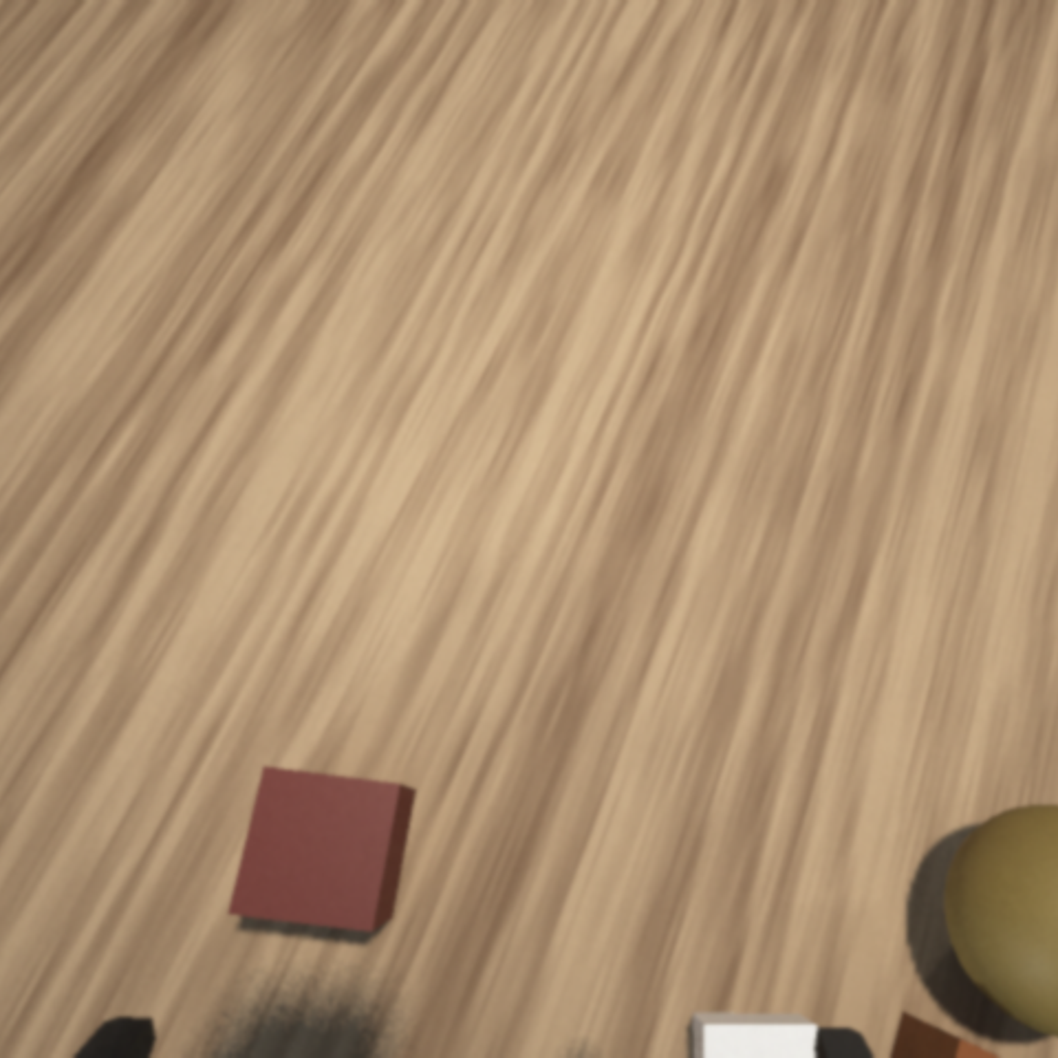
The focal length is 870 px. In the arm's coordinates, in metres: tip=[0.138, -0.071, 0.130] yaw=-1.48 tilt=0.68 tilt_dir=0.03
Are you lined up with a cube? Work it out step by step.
Cube: at (322, 849)
Spot straight below the gripper: (510, 918)
Gap right in the picture ≈ -0.047 m
Gap up in the picture ≈ 0.018 m
Picture right, in the arm's axes = (cos(yaw), sin(yaw)) = (cos(-1.48), sin(-1.48)) = (0.091, -0.996)
Picture up, in the arm's axes = (-sin(yaw), cos(yaw)) = (0.996, 0.091)
Move = gap right · picture right + gap up · picture up = -0.047 · (0.091, -0.996) + 0.018 · (0.996, 0.091) = (0.014, 0.048) m
New position = tip + move = (0.138, -0.071) + (0.014, 0.048) = (0.152, -0.023) m
Length of the move = √(0.014² + 0.048²) = 0.050 m
Lined up (within 0.02 m)? 0.050 ≥ 0.02, so no
